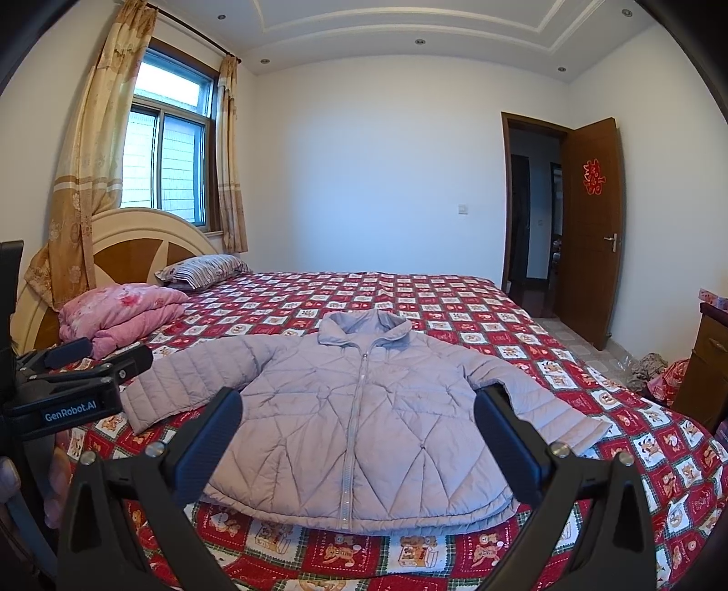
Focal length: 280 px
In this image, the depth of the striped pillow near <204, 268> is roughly 140.4 cm.
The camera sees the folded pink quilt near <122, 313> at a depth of 72.8 cm.
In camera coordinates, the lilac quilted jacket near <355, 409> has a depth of 43.7 cm.
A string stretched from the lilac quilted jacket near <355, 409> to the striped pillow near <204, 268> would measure 134.7 cm.
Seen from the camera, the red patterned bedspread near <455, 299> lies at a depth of 111.2 cm.
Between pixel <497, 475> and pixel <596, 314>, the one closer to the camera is pixel <497, 475>.
